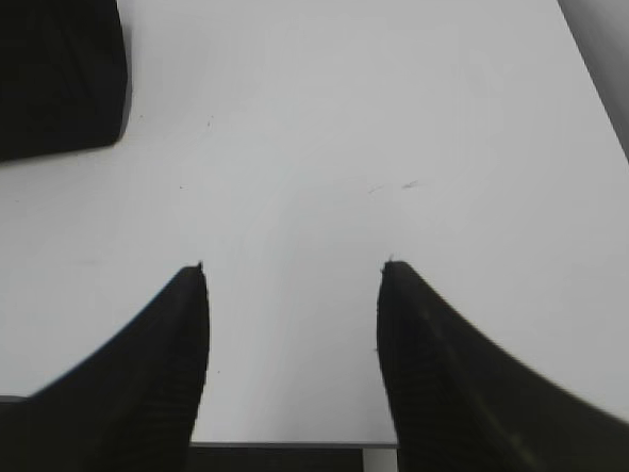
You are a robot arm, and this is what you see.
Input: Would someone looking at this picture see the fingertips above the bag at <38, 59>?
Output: No.
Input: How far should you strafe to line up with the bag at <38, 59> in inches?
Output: 6.5 inches to the left, more or less.
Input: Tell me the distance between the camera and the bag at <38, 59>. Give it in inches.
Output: The camera is 13.8 inches from the bag at <38, 59>.
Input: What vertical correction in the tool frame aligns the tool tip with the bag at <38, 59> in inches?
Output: Around 0.5 inches up, I think.
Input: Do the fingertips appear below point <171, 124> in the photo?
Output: Yes.
